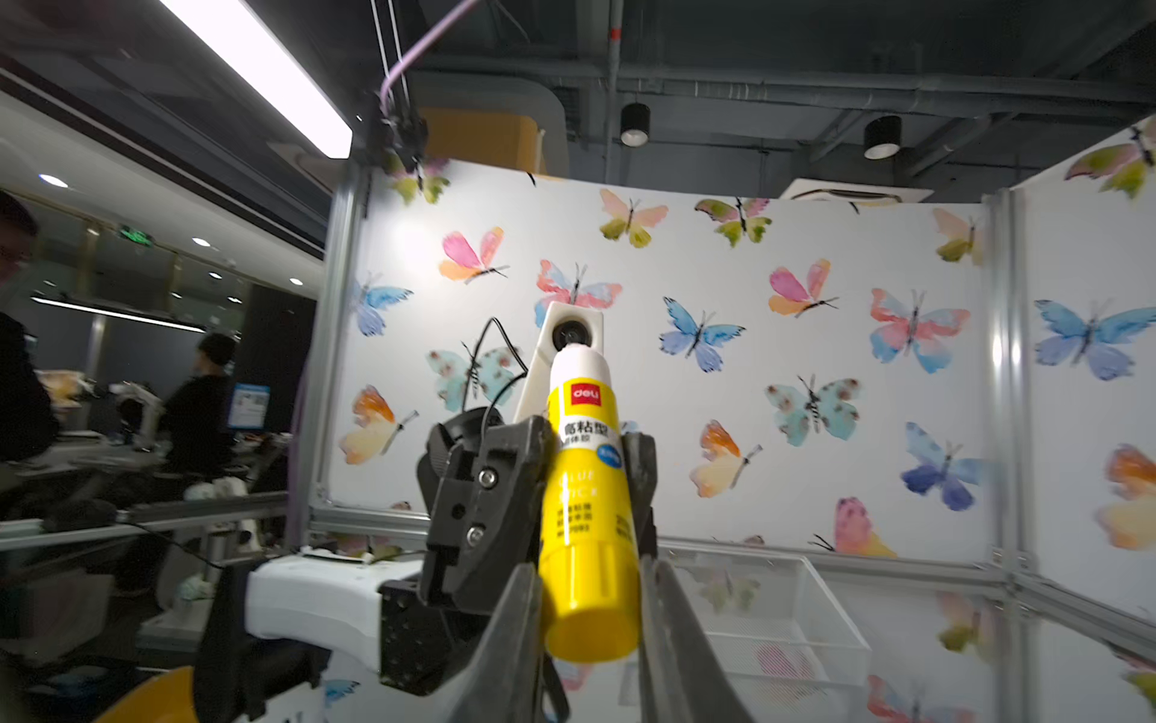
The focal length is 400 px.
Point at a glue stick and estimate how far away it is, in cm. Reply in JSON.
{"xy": [587, 563], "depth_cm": 8.7}
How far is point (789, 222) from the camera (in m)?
0.69
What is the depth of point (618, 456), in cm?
11.6
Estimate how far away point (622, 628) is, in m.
0.08
